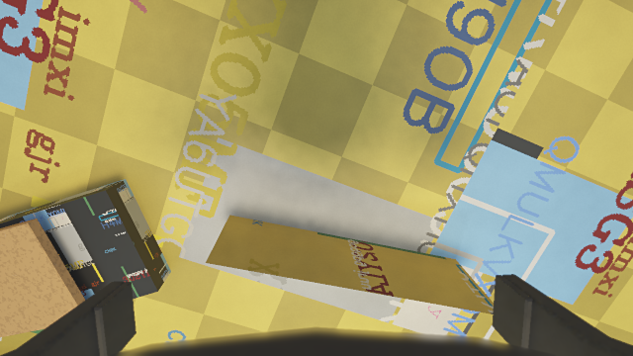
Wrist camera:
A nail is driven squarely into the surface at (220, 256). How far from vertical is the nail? Approximately 90°
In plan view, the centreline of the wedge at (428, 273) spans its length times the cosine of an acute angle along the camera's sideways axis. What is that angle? Approximately 13°
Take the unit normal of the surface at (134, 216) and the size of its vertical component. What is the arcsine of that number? Approximately 0°
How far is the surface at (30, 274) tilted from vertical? Approximately 80°
